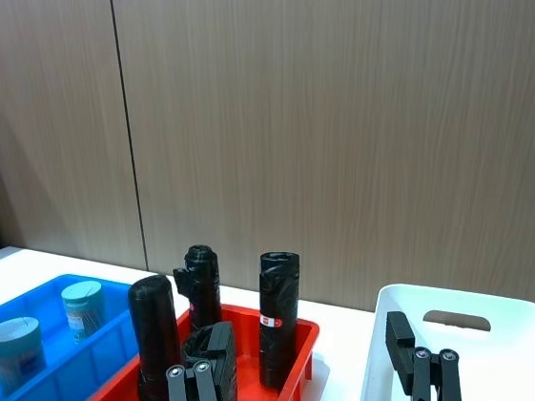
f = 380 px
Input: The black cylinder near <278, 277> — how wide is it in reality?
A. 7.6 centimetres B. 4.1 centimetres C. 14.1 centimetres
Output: B
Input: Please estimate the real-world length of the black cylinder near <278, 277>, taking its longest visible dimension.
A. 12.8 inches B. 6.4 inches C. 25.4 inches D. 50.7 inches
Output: B
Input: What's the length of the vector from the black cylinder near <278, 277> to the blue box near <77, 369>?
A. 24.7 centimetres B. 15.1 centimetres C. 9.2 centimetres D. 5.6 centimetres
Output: A
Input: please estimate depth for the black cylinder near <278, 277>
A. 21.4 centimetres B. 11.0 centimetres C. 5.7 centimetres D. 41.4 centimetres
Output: D
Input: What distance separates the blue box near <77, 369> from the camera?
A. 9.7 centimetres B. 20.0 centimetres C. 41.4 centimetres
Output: C
